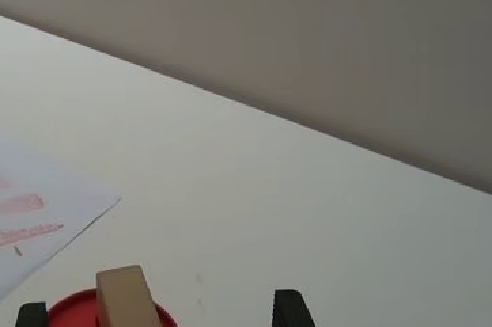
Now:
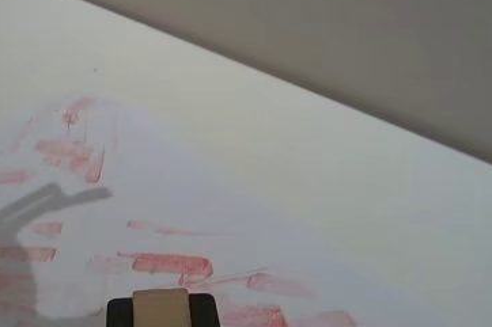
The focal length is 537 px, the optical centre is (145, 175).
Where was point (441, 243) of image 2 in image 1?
[128, 139]
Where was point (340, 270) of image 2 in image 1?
[38, 165]
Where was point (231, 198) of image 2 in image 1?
out of view
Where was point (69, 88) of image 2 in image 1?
out of view
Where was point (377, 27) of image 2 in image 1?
out of view
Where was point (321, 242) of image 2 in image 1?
[26, 145]
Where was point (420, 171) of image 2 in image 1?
[122, 87]
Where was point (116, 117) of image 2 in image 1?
out of view
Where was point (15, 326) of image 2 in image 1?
out of view
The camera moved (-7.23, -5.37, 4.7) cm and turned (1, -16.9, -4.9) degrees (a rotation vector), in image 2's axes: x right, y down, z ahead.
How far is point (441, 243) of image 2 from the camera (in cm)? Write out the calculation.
Same point in image 1: (128, 139)
Lens distortion: small
With the camera's turn undone = (128, 139) rotated by (-1, 16.9, 4.9) degrees = (292, 153)
Shift in x = 292 - 441 = -149 px
Pixels from centre = 292 - 145 = 147 px
Depth = (focal length × move right - pixels from centre × move ahead) / shift = (537 × (-7.23) - 147 × 4.7) / (-149) = (-3882.51 - 690.9) / (-149) = -4573.41 / (-149) = 30.7 cm
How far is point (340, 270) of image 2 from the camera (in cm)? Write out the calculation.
Same point in image 1: (38, 165)
Lens distortion: small
With the camera's turn undone = (38, 165) rotated by (-1, 16.9, 4.9) degrees = (199, 172)
Shift in x = 199 - 340 = -141 px
Pixels from centre = 199 - 145 = 54 px
Depth = (focal length × move right - pixels from centre × move ahead) / shift = (537 × (-7.23) - 54 × 4.7) / (-141) = (-3882.51 - 253.8) / (-141) = -4136.31 / (-141) = 29.3 cm
